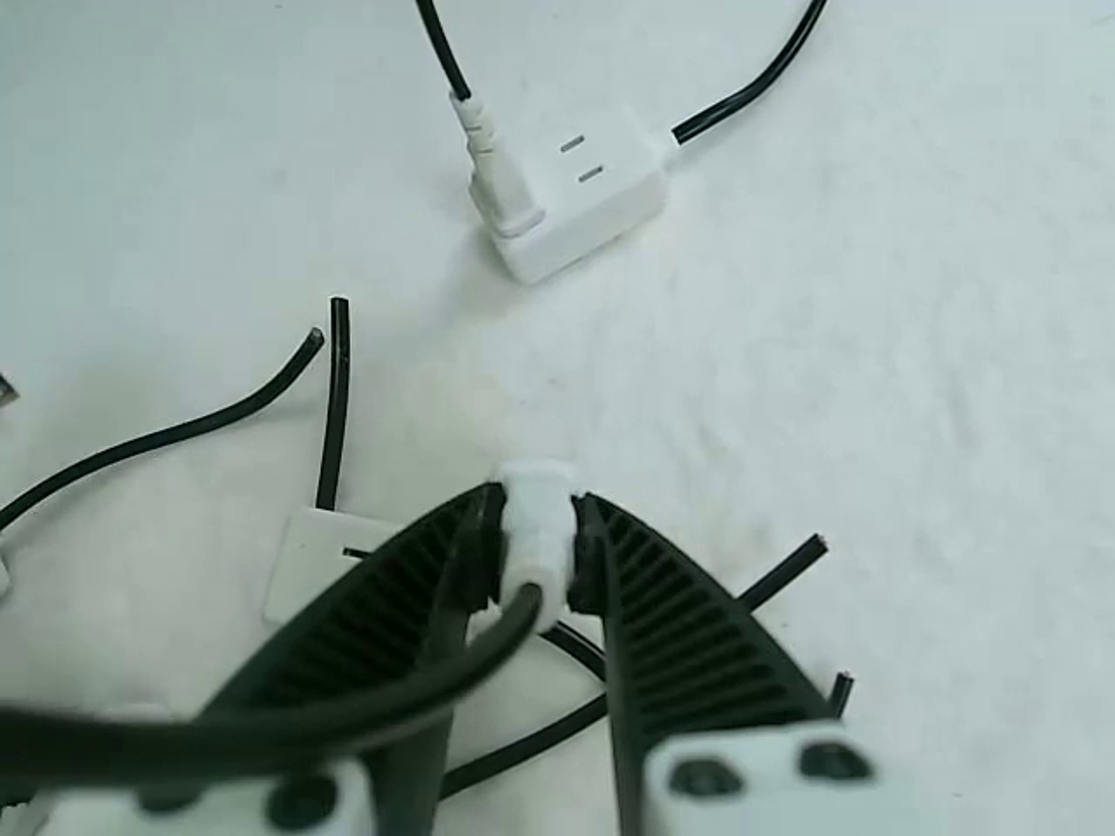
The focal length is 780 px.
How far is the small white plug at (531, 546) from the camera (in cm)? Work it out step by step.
True size ≈ 1.1 cm
Opposite edges: (504, 546), (574, 546)
Apparent size = 574 - 504 = 70 px
Distance from the camera = focal length × true size / apparent size = 780 × 1.1 / 70 = 12.3 cm
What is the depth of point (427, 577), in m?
0.114
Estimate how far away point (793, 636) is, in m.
0.172
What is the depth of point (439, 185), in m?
0.241
